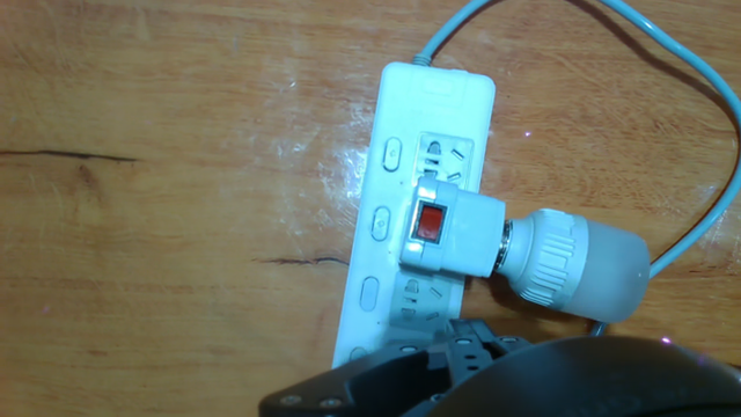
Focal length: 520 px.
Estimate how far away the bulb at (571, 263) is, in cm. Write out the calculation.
True size ~ 7.2 cm
Opposite edges: (500, 245), (647, 283)
Apparent size = sqrt((647 - 500)**2 + (283 - 245)**2) = 152 px
Depth = focal length * true size / apparent size = 520 * 7.2 / 152 = 24.6 cm
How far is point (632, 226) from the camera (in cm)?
34.0
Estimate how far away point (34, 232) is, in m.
0.349
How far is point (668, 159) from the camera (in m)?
0.342
